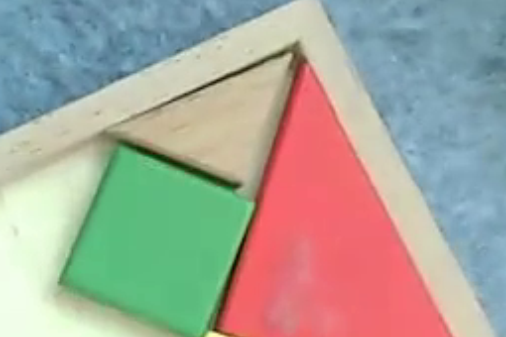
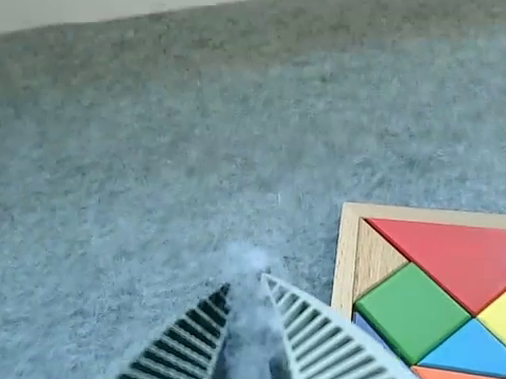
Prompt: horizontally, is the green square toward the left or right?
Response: Right

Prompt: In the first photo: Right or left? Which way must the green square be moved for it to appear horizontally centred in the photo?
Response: Right

